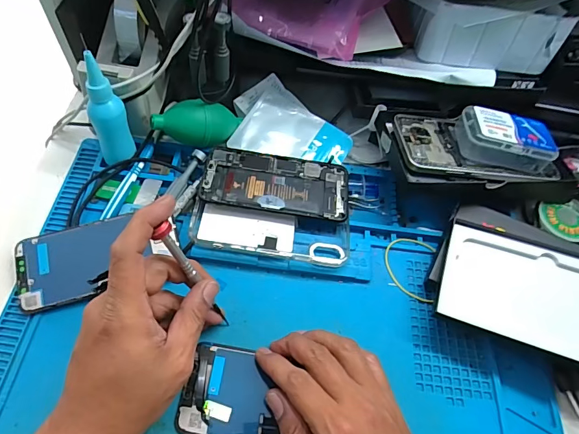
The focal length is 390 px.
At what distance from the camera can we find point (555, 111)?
0.46 metres

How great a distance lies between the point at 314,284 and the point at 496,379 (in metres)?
0.17

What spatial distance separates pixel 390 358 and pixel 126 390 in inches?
8.80

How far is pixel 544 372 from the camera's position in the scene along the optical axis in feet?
1.16

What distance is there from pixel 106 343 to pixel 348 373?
0.17 meters

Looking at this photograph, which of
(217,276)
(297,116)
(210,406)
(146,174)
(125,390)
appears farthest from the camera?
(297,116)

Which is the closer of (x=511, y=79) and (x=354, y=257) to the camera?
(x=354, y=257)

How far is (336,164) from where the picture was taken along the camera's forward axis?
0.43m

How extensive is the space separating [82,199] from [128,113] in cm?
10.1

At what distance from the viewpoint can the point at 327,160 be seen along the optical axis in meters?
0.44

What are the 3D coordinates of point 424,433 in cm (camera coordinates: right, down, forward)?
(10.8, 17.5, 32.5)

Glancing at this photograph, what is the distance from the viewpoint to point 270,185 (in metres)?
0.40

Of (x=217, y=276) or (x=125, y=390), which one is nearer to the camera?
(x=125, y=390)

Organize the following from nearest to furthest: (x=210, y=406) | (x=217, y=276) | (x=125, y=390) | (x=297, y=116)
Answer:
(x=125, y=390)
(x=210, y=406)
(x=217, y=276)
(x=297, y=116)

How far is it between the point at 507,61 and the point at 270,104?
0.832 ft

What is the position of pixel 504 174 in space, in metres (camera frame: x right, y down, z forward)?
(0.208, -0.041, 0.396)

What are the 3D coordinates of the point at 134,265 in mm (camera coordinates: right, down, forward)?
(-101, 32, 249)

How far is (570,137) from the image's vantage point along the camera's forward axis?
0.48m

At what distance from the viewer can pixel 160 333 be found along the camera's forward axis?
10.53 inches

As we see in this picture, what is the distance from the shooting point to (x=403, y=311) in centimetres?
37.5

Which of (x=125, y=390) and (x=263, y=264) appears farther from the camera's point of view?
(x=263, y=264)

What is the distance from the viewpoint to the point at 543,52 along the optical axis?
1.387ft

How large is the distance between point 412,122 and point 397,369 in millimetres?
246
